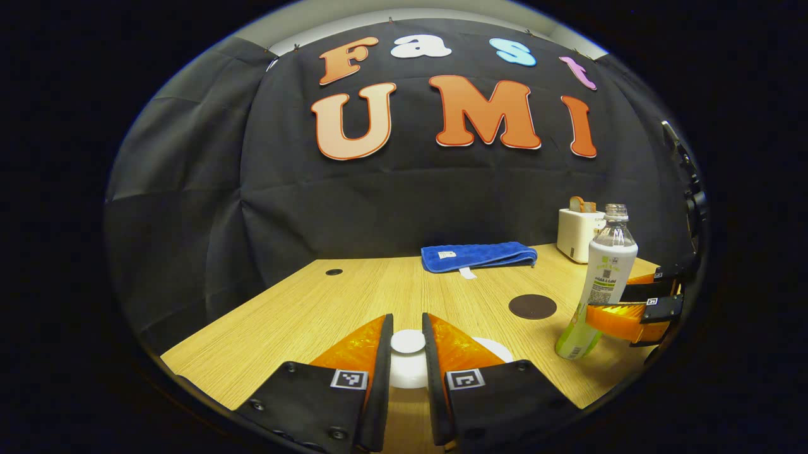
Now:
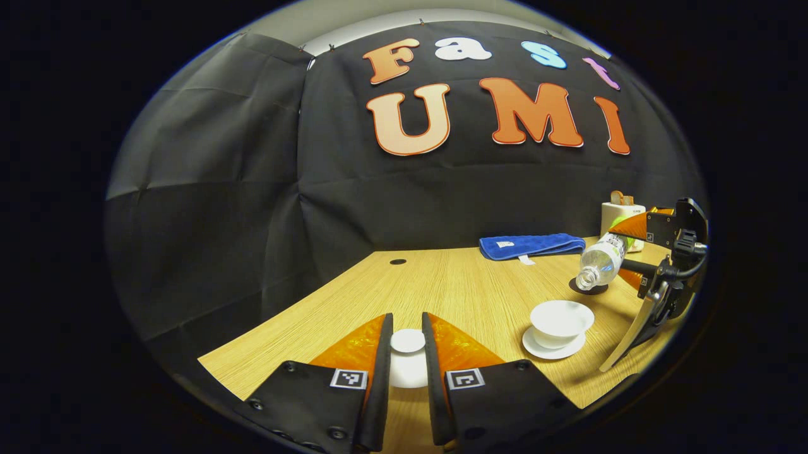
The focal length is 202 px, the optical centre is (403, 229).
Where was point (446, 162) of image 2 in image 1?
[385, 166]
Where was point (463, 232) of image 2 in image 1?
[404, 241]
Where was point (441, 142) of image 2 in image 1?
[381, 145]
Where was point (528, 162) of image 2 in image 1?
[475, 166]
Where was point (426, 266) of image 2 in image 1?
[359, 278]
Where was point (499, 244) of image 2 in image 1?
[439, 255]
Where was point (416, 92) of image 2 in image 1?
[361, 92]
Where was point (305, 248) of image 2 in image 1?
[247, 255]
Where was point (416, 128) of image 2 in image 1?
[357, 131]
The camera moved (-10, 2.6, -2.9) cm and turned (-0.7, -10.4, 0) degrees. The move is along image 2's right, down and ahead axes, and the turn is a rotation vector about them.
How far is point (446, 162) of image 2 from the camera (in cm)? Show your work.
In image 1: (385, 166)
Lens distortion: too large to triangulate
Depth by eye ≈ 69.6 cm
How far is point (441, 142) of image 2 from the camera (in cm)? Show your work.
In image 1: (381, 145)
Lens distortion: too large to triangulate
Depth by eye ≈ 67.6 cm
